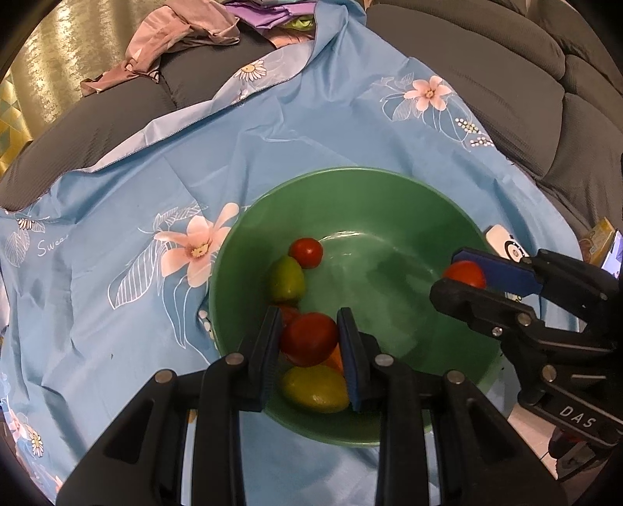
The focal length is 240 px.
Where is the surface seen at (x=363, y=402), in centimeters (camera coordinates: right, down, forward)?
(1.6, 4.6, 6.3)

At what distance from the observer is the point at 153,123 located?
330mm

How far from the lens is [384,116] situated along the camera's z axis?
42.5 centimetres

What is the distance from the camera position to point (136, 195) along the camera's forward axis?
0.302m

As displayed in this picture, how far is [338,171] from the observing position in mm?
194

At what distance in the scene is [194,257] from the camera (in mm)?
215

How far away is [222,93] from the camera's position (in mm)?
359

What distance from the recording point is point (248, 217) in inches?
6.82

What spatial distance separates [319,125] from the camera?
15.46 inches

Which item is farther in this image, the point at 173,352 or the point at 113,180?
the point at 113,180

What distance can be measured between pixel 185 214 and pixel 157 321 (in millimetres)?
130

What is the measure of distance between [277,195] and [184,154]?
10.99 inches

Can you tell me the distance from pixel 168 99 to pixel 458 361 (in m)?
0.603

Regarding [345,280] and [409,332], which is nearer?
[409,332]

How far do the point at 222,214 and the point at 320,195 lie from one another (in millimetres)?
105

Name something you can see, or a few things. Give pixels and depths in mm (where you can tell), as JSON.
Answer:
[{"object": "round button", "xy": [506, 243], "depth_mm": 231}, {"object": "grey sofa", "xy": [506, 78]}, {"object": "green bowl", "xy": [389, 195], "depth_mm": 203}, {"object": "blue flowered cloth", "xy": [117, 311], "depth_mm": 186}, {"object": "green fruit", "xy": [287, 279], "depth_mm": 195}, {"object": "red tomato", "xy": [308, 252], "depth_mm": 215}]

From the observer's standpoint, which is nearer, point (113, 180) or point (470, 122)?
point (113, 180)

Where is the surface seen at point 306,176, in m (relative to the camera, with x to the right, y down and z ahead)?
(-0.005, -0.064, 0.189)
